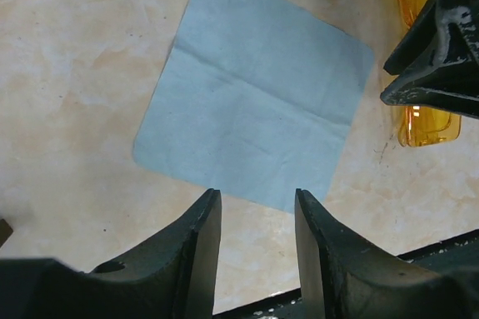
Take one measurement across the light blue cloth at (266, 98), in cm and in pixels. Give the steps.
Real span ≈ 13.8 cm
Endpoints: (167, 60), (349, 130)
Span in the image = √((349 − 167)² + (130 − 60)²) = 195 px
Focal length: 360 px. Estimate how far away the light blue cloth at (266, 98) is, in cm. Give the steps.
Depth = focal length × real span / span in the image = 360 × 13.8 / 195 = 25.5 cm
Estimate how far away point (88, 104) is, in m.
0.207
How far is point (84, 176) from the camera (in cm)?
21.1
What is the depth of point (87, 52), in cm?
20.3
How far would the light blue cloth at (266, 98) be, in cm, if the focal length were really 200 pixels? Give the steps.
Depth = focal length × real span / span in the image = 200 × 13.8 / 195 = 14.2 cm
